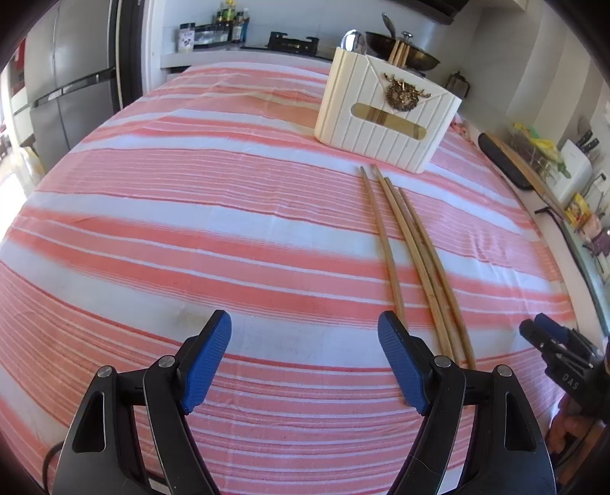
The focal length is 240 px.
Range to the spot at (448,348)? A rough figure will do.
0.13 metres
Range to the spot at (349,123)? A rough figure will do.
0.24 metres
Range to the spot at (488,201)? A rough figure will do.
0.30 metres
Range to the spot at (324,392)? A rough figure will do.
0.11 metres
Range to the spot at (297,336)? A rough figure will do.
0.13 metres
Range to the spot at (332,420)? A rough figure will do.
0.10 metres
